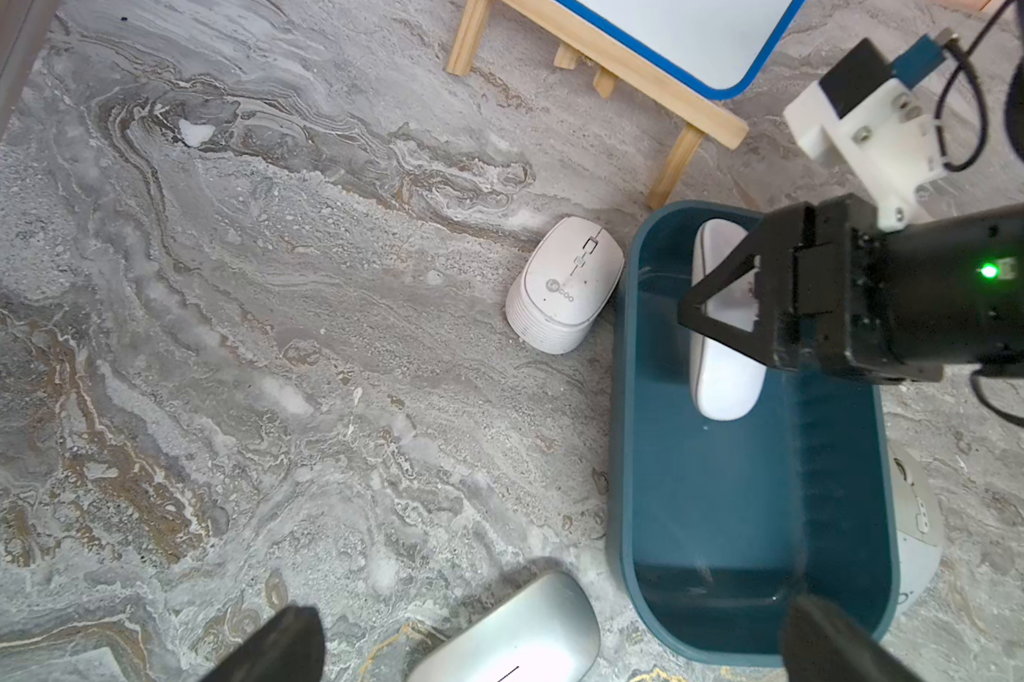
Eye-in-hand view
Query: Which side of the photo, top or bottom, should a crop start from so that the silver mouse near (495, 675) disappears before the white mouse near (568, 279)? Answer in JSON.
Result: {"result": "bottom"}
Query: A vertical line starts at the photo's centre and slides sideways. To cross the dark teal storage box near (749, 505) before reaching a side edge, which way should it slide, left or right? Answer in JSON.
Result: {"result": "right"}
